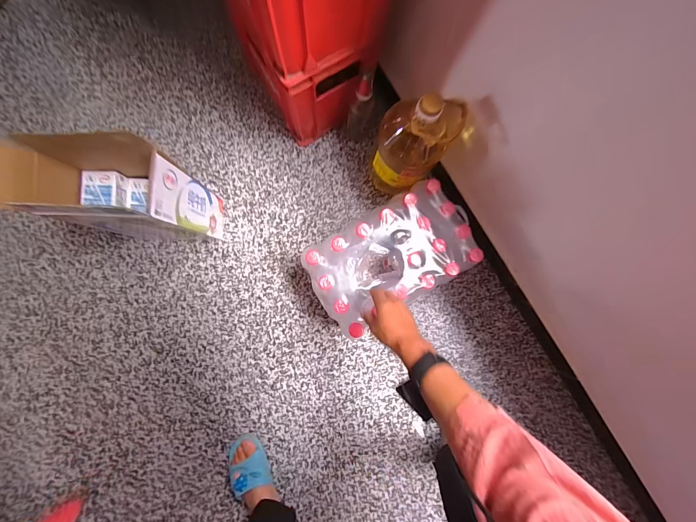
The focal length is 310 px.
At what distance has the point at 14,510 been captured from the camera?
807mm

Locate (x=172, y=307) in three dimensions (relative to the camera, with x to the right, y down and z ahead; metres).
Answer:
(-0.486, 0.128, 0.861)

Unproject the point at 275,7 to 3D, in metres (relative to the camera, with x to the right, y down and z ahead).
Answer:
(-0.105, -0.369, 0.452)

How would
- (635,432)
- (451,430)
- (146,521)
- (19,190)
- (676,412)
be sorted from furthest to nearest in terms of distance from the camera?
(146,521), (635,432), (676,412), (19,190), (451,430)

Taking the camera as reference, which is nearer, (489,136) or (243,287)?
(489,136)

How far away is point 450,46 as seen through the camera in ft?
2.144

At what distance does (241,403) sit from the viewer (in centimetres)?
85.1

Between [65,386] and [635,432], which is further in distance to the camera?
[65,386]

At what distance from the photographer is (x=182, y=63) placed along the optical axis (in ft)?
2.915

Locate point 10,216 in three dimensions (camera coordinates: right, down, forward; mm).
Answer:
(-919, -121, 844)

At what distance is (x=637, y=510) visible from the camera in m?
0.835

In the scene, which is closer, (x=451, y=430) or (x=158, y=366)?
(x=451, y=430)

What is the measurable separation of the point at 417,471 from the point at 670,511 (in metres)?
0.601

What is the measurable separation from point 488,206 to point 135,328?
3.239ft

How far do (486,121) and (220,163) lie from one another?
69.0 cm

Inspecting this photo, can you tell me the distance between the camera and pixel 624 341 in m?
0.662

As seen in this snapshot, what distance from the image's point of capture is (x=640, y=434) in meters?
0.707

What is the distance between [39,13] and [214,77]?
509mm

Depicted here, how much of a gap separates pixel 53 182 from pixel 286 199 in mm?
482

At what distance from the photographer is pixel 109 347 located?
0.850 m

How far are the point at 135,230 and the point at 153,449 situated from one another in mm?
595

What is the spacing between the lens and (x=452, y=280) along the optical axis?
88.2 centimetres

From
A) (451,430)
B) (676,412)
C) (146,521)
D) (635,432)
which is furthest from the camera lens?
(146,521)
